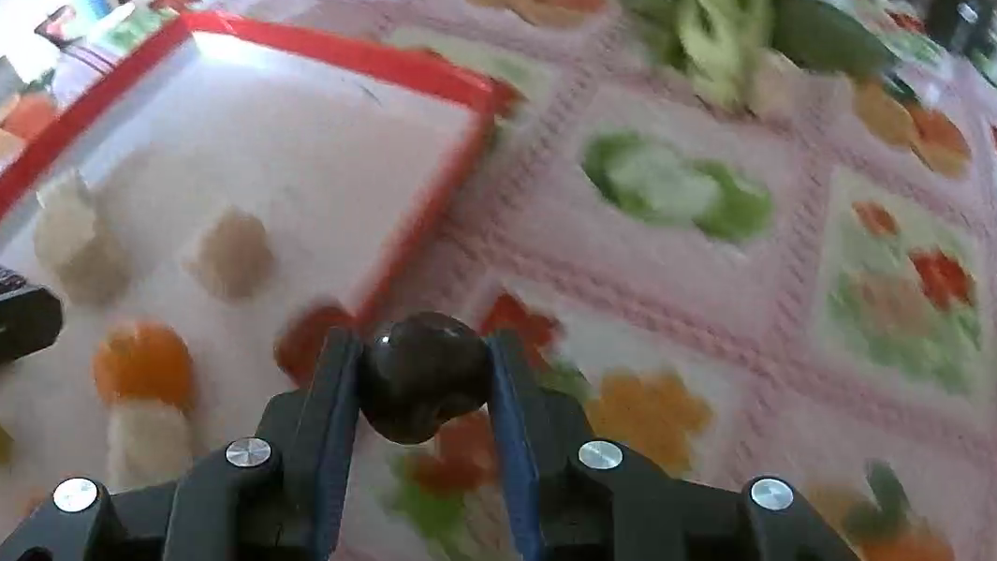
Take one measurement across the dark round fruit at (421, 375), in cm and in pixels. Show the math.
Physical size ≈ 2.3 cm
Endpoints: (390, 325), (449, 419)
Size in the image = √((449 - 390)² + (419 - 325)²) = 111 px
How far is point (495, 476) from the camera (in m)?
0.159
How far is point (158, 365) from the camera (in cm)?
16.5
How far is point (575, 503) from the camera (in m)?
0.072
